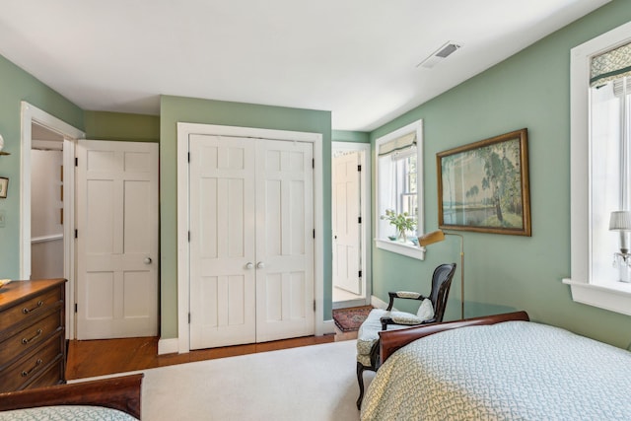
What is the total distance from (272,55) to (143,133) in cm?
207

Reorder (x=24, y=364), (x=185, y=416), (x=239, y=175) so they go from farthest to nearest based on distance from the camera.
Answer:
(x=239, y=175), (x=185, y=416), (x=24, y=364)

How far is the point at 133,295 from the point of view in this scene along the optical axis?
3.12 m

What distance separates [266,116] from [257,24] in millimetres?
1379

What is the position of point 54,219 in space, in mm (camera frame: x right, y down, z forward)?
(-3584, 122, 3975)

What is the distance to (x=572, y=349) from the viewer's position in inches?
56.1

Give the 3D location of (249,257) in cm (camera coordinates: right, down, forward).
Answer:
(-68, 49, 302)

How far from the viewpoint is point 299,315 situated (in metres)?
3.17

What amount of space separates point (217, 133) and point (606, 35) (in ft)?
9.58

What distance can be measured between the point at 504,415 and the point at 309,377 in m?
1.63

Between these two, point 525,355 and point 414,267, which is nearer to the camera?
point 525,355

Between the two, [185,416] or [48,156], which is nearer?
[185,416]

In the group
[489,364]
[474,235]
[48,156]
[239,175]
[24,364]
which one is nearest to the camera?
[489,364]

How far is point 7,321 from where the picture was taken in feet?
4.87

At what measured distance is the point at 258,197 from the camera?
3049mm

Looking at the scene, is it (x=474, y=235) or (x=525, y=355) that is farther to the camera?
(x=474, y=235)

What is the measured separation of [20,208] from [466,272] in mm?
3618

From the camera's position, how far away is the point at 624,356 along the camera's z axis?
53.6 inches

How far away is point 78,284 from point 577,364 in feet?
13.3

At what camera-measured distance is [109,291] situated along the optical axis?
3.09 m

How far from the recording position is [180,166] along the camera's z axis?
2.82m

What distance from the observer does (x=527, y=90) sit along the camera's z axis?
202cm

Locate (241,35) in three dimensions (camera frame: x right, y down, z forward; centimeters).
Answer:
(-48, -112, 185)
